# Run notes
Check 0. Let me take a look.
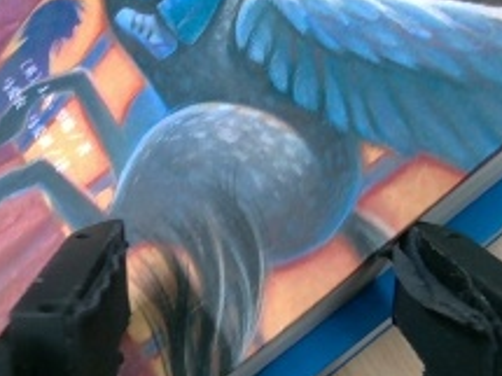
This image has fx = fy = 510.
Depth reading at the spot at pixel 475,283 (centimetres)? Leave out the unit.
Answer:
7.3
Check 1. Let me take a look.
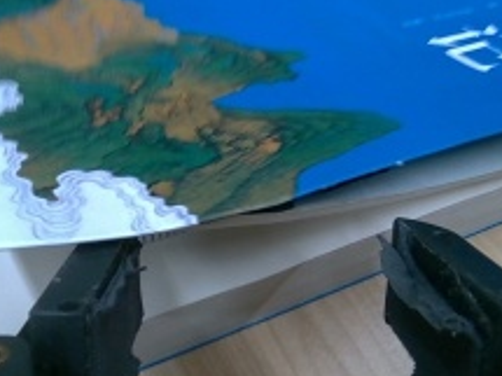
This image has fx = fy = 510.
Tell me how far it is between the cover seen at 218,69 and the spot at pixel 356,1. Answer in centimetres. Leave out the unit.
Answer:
5.6
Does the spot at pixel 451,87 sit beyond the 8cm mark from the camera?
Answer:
Yep.
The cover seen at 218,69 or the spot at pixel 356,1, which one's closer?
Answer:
cover seen at 218,69
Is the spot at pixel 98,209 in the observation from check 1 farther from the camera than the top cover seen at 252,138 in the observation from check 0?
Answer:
Nope.
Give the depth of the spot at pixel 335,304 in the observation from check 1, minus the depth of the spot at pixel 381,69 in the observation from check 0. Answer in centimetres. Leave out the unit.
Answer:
3.0
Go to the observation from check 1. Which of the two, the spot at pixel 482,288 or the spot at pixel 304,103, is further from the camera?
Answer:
spot at pixel 304,103
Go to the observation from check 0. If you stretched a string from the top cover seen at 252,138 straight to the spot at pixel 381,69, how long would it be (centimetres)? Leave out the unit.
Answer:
3.2
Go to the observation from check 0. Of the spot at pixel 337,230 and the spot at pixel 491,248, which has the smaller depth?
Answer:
spot at pixel 337,230
